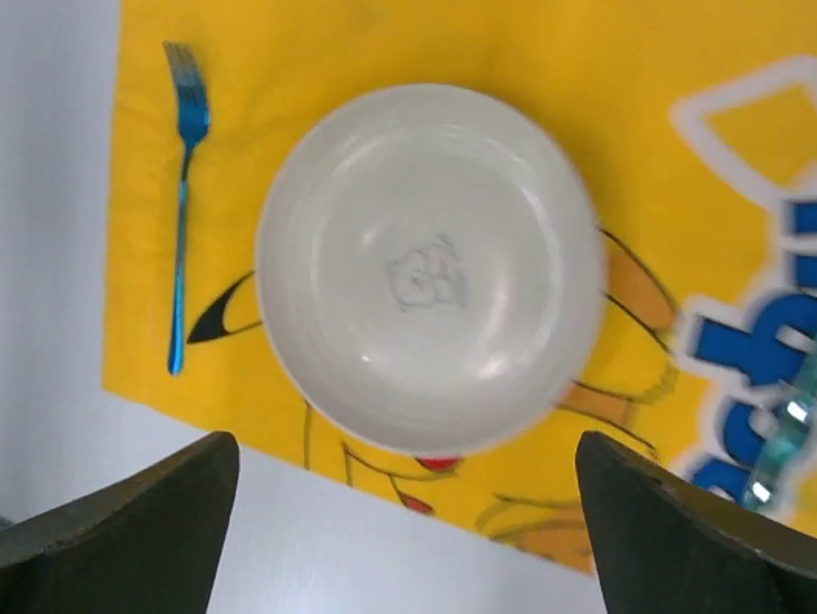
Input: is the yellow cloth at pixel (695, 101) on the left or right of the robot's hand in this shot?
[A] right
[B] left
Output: [A]
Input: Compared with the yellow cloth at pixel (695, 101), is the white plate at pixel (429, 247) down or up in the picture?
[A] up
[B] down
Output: [B]
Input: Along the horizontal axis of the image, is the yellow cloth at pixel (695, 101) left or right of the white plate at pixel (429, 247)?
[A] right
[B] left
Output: [A]
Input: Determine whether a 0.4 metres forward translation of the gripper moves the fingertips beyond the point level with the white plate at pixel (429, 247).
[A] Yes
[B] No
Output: [A]
